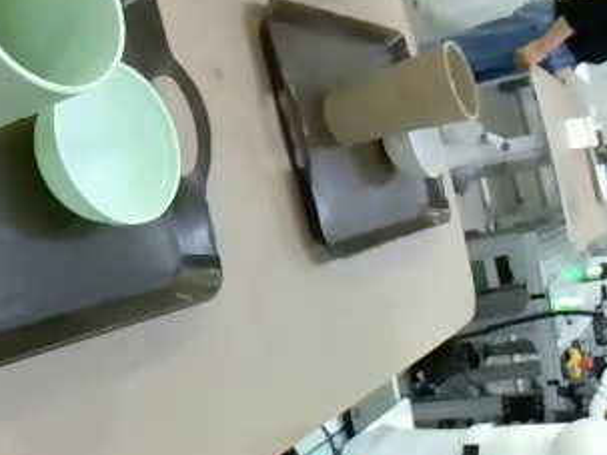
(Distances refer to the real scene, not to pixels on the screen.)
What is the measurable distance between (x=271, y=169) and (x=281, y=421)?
0.807 feet

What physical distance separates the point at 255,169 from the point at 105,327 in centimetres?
28.2

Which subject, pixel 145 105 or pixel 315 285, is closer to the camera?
pixel 145 105

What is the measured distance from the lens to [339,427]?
1.019 metres

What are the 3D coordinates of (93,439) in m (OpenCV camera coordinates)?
(-0.141, 0.143, 0.464)

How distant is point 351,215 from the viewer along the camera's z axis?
84.3 centimetres

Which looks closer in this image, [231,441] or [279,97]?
[231,441]

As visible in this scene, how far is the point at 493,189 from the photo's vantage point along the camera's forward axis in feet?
12.653

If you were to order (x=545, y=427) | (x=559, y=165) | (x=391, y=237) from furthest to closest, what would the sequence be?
(x=559, y=165)
(x=545, y=427)
(x=391, y=237)

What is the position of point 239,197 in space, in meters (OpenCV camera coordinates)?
(-0.058, -0.028, 0.667)

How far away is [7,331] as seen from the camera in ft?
1.370

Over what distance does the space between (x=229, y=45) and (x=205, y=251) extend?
0.242m

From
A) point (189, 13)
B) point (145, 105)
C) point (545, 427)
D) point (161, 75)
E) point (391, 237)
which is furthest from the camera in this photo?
point (545, 427)

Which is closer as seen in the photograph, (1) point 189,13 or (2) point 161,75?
(2) point 161,75

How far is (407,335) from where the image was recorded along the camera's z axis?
926 mm

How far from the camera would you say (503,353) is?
113.42 inches

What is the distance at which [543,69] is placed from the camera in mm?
2559

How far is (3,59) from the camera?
26.5 centimetres

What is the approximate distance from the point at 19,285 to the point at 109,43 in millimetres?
187

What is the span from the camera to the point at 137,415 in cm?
50.3

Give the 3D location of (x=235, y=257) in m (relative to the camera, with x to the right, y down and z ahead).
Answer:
(-0.060, 0.026, 0.644)

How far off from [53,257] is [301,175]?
13.41 inches

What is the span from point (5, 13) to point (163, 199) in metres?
0.183
